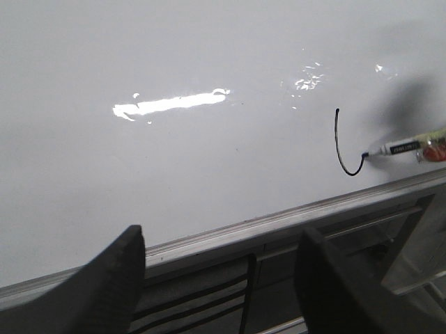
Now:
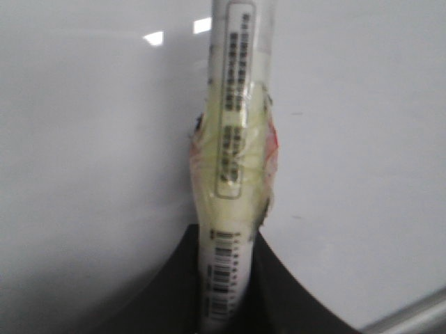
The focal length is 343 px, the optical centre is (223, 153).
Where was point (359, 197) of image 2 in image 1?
[267, 145]
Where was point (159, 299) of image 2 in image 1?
on the gripper
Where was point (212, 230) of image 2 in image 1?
moved
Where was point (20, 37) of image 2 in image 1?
[142, 58]
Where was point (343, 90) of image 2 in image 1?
[260, 95]
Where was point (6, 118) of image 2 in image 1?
[132, 85]
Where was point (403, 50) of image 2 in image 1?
[285, 83]
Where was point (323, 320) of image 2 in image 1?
on the gripper
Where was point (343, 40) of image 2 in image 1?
[260, 75]
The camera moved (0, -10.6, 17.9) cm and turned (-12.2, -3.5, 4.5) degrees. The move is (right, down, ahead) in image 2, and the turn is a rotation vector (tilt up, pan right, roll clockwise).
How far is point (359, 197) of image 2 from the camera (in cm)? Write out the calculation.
Same point in image 1: (267, 145)
Lens distortion: small
Corrected for the turn = (267, 145) rotated by (12.2, 3.5, -4.5) degrees = (286, 66)
Parallax in y = 66 − 197 = -131 px
Pixels from centre = 66 − 153 = -87 px
Depth = (focal length × move down − pixels from centre × move ahead) ÷ parallax = (343 × (-10.6) − (-87) × 17.9) ÷ (-131) = (-3635.8 − (-1557.3)) ÷ (-131) = -2078.5 ÷ (-131) = 15.9 cm
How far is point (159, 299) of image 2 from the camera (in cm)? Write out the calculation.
Same point in image 1: it moves with the camera, so can't triangulate
Estimated depth ≈ 7.2 cm
